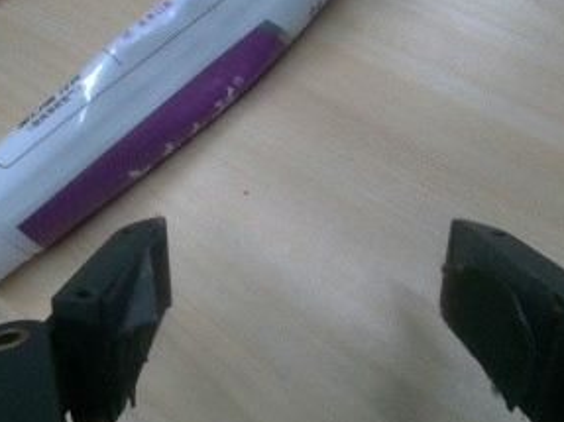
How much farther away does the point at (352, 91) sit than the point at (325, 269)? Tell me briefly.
1.1 inches.

